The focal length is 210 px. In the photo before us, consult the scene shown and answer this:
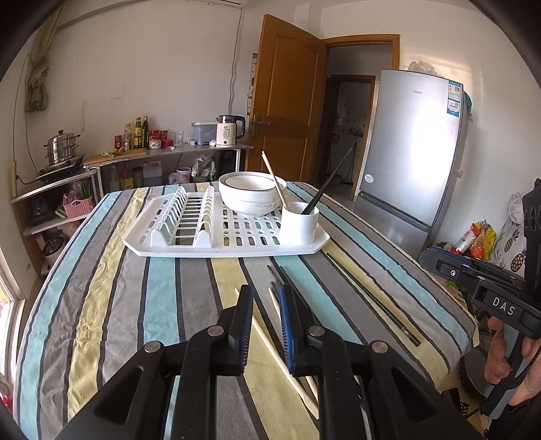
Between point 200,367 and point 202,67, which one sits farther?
point 202,67

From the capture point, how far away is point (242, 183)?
49.9cm

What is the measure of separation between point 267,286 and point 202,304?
96 mm

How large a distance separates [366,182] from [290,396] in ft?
3.784

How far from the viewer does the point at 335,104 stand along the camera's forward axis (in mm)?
2866

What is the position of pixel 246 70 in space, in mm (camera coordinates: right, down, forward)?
(-202, -1566, 1483)

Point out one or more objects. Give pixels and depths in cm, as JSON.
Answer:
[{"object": "wooden door", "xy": [283, 97], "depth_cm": 148.1}, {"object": "white utensil cup", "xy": [300, 225], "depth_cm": 35.9}, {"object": "white dish rack", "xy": [176, 248], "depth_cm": 32.4}, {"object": "side counter", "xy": [169, 152], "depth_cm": 114.4}, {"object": "silver fridge", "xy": [408, 146], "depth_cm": 79.1}]

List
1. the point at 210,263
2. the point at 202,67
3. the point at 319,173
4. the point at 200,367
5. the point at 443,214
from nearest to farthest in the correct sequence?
1. the point at 200,367
2. the point at 210,263
3. the point at 443,214
4. the point at 202,67
5. the point at 319,173

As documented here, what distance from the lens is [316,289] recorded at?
298 mm

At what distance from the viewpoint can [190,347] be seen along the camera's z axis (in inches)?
2.66

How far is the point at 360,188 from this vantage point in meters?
1.111

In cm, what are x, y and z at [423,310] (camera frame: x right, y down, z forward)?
(26.6, 12.5, 26.5)

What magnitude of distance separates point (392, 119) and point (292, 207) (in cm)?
91.6

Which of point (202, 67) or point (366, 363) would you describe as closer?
point (366, 363)

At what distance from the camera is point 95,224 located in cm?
37.4

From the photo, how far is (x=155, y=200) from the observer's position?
490 millimetres

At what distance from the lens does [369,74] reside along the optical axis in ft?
6.607

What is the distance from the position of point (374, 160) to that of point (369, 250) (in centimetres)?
81.3
